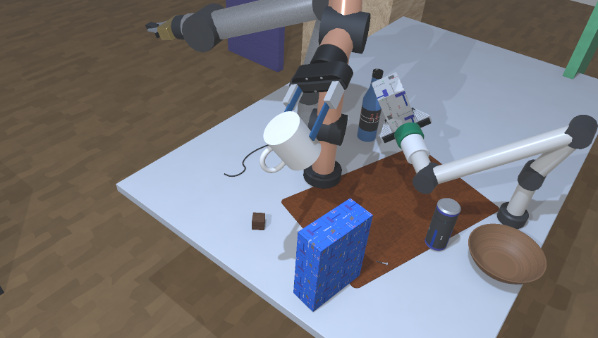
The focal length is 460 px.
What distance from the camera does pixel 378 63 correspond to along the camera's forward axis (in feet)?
6.071

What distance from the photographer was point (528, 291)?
1.897 m

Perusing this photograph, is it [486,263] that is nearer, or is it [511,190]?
[486,263]

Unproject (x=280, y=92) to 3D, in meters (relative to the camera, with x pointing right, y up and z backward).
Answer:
(-0.066, 0.272, -1.644)

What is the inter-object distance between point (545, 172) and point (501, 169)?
30.4cm

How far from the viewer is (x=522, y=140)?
102.9 centimetres

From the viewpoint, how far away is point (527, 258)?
3.592ft

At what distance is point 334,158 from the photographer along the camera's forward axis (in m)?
1.242

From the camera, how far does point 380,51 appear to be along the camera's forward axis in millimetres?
1933

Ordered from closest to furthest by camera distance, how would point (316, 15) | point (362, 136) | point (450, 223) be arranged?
1. point (450, 223)
2. point (316, 15)
3. point (362, 136)

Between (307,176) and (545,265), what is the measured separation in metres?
0.608

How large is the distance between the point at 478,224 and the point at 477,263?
0.607ft

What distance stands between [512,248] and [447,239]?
0.564 ft

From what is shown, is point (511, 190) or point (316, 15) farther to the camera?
point (511, 190)

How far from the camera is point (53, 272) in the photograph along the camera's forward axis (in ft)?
6.067

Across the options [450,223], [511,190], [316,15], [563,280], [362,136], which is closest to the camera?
[450,223]

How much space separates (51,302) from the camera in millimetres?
1748

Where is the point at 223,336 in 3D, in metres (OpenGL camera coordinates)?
(-0.273, -0.609, -1.680)

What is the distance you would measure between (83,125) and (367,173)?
192.2 centimetres

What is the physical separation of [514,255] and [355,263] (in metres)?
0.417

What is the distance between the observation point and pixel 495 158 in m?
1.037

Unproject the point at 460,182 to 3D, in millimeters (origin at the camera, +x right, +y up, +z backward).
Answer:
(459, -39, -1318)

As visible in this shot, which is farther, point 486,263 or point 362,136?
point 362,136
